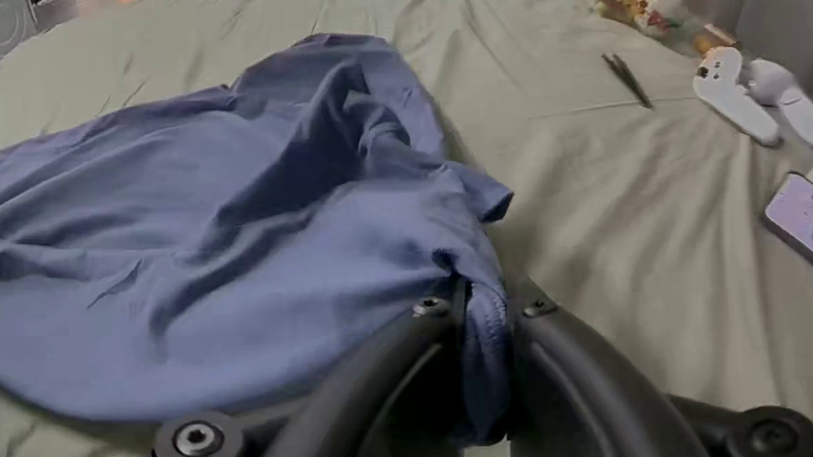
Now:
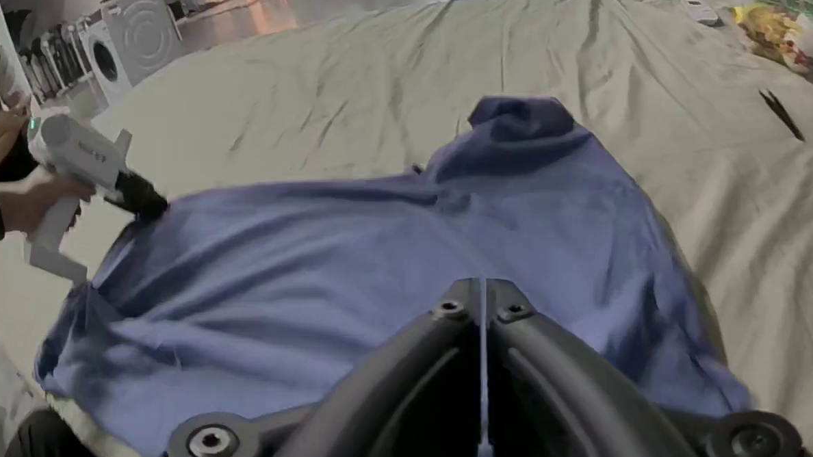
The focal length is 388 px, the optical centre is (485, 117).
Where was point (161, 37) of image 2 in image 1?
[16, 20]
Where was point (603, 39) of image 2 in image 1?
[432, 0]
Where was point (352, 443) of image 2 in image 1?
on the gripper
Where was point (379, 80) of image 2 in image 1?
[187, 52]
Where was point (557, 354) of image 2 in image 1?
on the gripper
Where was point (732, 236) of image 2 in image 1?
[550, 227]
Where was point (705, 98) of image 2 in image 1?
[536, 61]
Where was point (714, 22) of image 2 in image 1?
out of view
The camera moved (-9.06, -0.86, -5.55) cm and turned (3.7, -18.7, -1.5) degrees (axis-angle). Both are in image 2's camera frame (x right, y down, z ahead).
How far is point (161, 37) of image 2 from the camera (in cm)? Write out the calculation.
Same point in image 1: (16, 20)
Lens distortion: too large to triangulate
Estimated depth ~ 218.3 cm
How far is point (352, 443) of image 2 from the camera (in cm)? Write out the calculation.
Same point in image 1: it moves with the camera, so can't triangulate
Estimated depth ~ 4.7 cm
